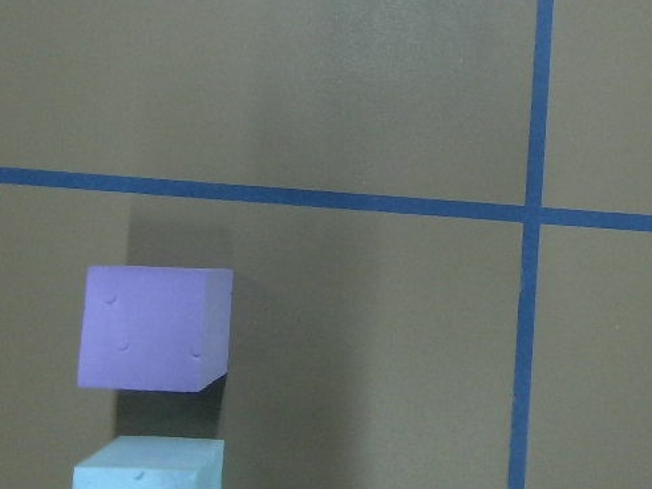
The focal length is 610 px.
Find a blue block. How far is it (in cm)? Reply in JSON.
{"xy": [140, 473], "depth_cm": 29.4}
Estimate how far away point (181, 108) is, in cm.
38.2
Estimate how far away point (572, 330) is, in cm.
36.8
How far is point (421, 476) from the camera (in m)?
0.36
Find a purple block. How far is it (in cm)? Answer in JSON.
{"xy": [157, 320], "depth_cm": 31.1}
